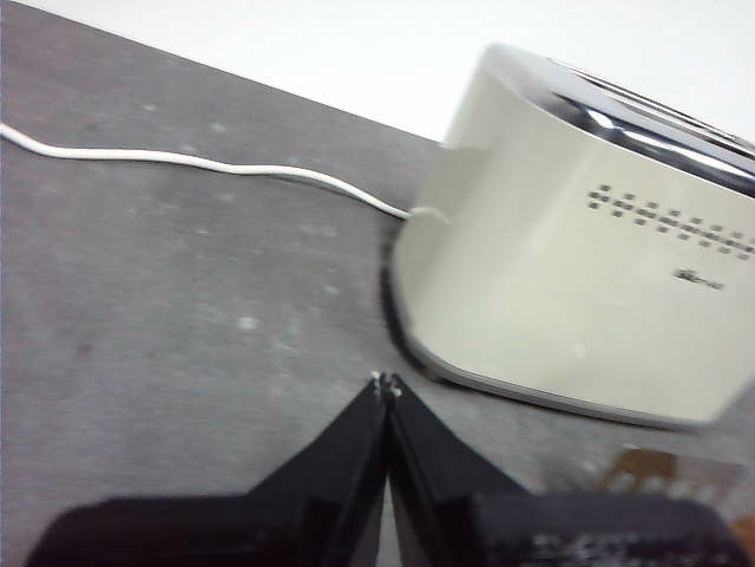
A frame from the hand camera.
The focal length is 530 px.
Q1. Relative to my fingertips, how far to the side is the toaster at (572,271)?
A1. Right by 0.096 metres.

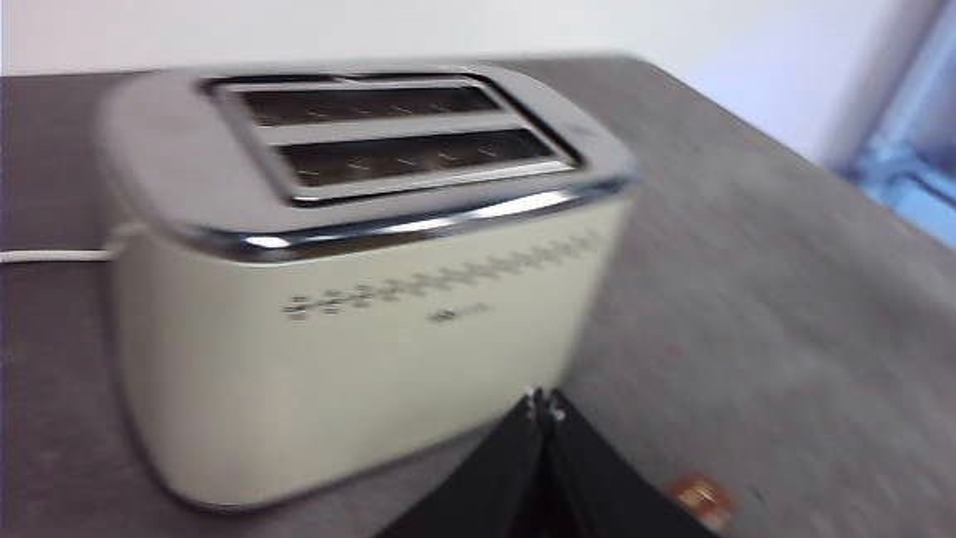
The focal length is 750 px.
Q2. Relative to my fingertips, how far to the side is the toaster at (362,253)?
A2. Left by 0.072 metres.

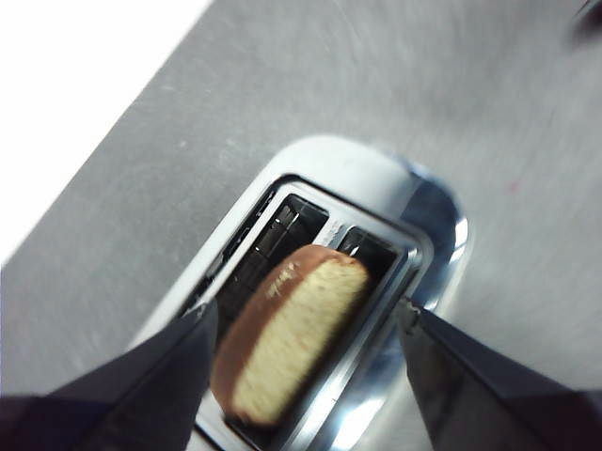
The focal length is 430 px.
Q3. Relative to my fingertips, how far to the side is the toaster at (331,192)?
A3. Right by 0.016 metres.

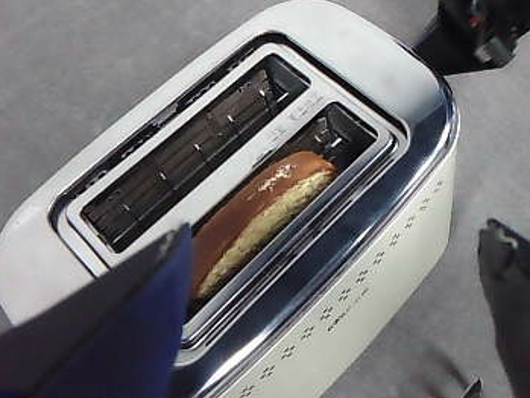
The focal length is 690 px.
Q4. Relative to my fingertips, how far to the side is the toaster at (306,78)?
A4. Left by 0.018 metres.

